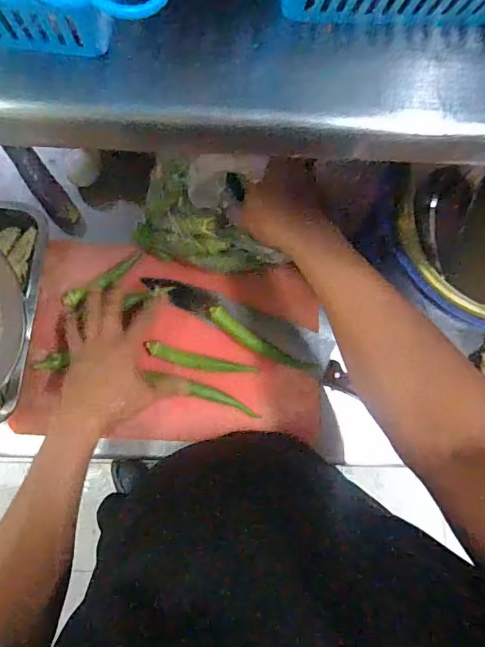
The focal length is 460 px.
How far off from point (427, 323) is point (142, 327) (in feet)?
0.956

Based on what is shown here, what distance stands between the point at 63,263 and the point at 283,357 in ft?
0.925

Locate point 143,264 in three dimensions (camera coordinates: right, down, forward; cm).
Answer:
(-11.7, -6.7, 53.5)

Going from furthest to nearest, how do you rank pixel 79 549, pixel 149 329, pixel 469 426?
pixel 149 329 > pixel 79 549 > pixel 469 426

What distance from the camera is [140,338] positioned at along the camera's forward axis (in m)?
0.510

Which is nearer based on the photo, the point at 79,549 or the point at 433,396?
the point at 433,396

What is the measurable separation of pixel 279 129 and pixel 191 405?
14.14 inches

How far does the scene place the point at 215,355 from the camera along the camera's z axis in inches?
20.94

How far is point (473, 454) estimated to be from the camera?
1.094 ft

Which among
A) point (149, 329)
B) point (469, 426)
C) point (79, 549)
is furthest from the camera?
point (149, 329)

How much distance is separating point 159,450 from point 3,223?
320 millimetres

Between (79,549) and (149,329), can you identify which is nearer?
(79,549)

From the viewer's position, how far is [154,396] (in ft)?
1.661

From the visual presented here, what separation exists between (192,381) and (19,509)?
0.222 meters

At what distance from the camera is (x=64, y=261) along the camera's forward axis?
0.536 m

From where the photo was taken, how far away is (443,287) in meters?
0.428

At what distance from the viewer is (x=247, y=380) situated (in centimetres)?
53.0

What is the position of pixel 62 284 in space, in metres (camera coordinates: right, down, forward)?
(-0.210, -0.045, 0.523)

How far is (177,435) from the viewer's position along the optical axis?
50.7cm

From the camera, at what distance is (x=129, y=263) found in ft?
1.731

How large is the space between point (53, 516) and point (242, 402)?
0.764 ft

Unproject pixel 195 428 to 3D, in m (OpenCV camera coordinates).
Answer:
(-0.054, 0.121, 0.514)
